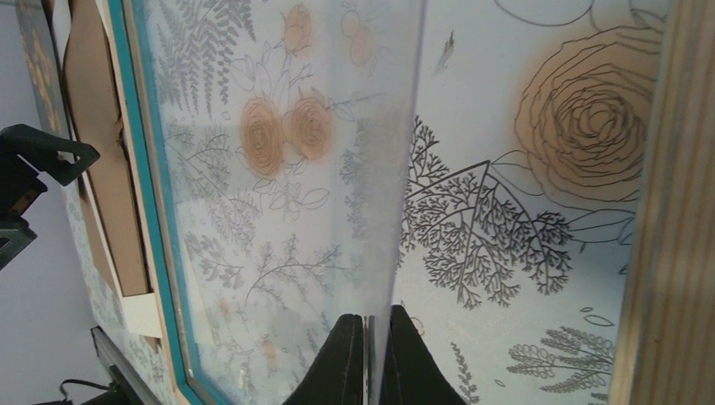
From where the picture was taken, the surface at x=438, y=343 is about 5 inches away.
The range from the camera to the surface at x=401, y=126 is 5 inches.
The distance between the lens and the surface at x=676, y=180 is 3 inches.
